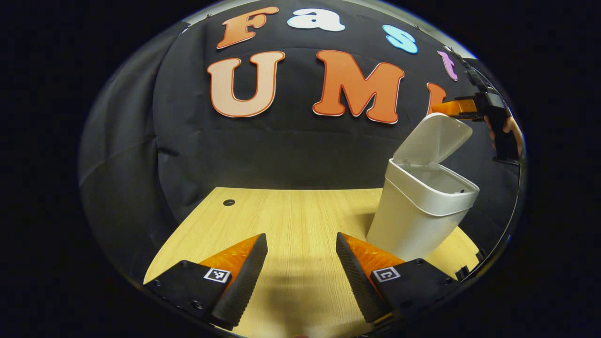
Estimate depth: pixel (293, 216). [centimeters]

56.3 centimeters

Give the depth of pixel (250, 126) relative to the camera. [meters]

0.496 meters

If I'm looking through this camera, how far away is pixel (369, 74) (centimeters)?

39.3 centimeters

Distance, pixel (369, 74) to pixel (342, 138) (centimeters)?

31.6 centimeters

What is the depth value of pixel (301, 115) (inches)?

19.2 inches

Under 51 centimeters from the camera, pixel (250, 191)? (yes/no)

no

